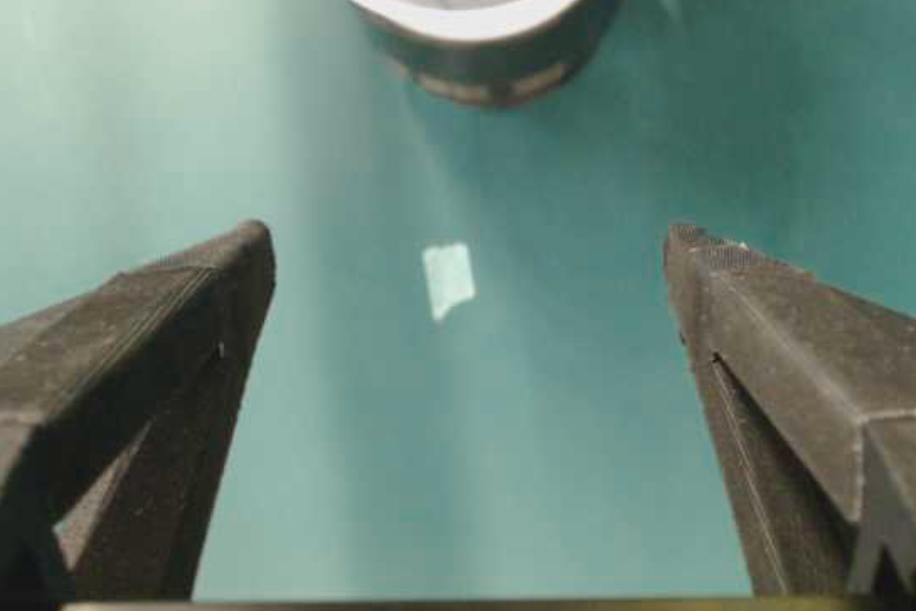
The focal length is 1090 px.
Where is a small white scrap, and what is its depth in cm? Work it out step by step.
Pixel: (448, 273)
Opposite edges: (444, 246), (454, 307)
Size in the image = √((454 - 444)² + (307 - 246)²) = 62 px
Real size ≈ 1.7 cm
Depth = focal length · real size / size in the image = 1090 · 1.7 / 62 = 29.9 cm
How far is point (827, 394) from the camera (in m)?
0.09
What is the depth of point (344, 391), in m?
0.29
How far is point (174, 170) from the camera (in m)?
0.30
